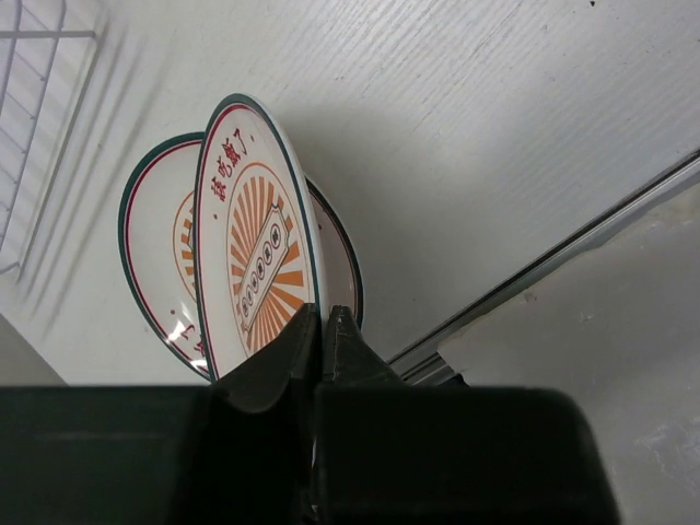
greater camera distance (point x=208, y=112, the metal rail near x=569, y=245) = point x=208, y=112
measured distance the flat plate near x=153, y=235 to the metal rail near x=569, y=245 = 9.9 in
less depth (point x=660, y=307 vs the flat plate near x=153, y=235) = point x=660, y=307
